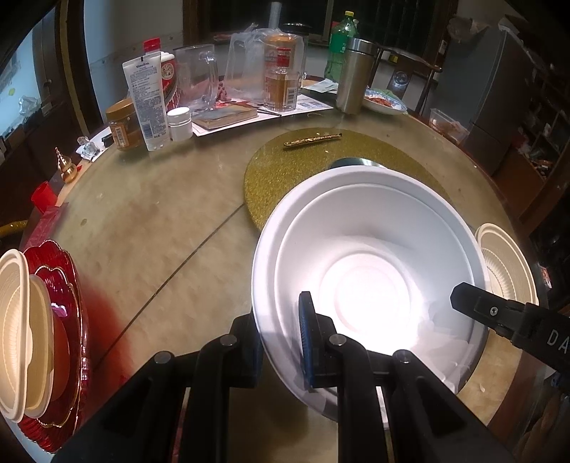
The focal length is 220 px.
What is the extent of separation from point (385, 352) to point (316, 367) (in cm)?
8.7

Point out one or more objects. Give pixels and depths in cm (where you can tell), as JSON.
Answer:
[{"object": "green soda bottle", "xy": [338, 36]}, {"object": "glass mug", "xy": [198, 77]}, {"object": "grey fridge", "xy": [499, 89]}, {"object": "steel thermos", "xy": [355, 77], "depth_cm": 34.8}]

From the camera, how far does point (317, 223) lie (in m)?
0.133

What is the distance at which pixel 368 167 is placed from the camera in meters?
0.132

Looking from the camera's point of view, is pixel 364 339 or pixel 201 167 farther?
pixel 201 167

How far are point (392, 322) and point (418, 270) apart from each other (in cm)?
4.4

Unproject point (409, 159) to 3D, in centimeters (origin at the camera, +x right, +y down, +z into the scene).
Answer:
(23.2, -14.8, 33.2)

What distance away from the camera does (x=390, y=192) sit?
5.34 inches

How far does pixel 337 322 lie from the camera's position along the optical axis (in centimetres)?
13.3

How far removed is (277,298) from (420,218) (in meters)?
0.117

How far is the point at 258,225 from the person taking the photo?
21.7 cm

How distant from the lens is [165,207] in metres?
0.246

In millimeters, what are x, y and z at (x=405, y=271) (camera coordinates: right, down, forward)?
(94, 24, 147)

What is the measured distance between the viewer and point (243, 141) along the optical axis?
1.119ft

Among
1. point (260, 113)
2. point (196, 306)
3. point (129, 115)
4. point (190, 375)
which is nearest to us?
point (190, 375)

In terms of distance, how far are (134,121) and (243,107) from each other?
0.201 meters

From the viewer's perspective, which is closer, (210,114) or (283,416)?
(283,416)

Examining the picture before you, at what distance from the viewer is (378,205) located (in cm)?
14.2
